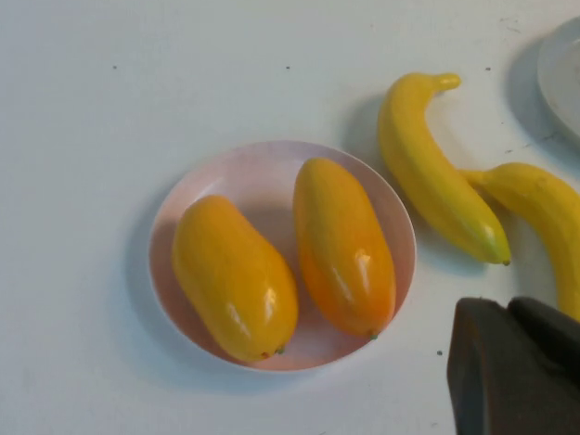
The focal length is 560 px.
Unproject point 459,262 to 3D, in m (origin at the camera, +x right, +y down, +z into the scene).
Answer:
(0.121, 0.032, 0.403)

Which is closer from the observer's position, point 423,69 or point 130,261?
point 130,261

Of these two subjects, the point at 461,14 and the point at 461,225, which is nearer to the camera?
the point at 461,225

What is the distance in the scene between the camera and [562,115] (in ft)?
1.572

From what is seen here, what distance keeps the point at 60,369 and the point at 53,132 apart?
0.209m

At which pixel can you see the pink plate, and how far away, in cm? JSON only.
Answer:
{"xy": [242, 174], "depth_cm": 43.6}

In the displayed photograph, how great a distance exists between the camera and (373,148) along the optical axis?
0.462 m

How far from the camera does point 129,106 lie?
0.489 m

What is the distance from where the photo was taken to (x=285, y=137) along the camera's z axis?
469mm

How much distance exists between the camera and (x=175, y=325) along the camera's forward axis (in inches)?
14.37

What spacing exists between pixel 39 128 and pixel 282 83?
210mm

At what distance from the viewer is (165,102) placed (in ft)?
1.612

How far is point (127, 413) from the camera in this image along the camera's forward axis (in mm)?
345

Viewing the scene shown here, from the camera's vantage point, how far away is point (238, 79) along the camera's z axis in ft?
1.661

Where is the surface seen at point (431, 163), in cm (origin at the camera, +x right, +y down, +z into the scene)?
(10.1, -3.8, 40.3)

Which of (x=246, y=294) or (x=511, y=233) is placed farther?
(x=511, y=233)

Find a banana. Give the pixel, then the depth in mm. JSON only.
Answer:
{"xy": [548, 211], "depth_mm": 390}

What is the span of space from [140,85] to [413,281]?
0.961 feet

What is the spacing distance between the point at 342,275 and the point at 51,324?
0.201 metres
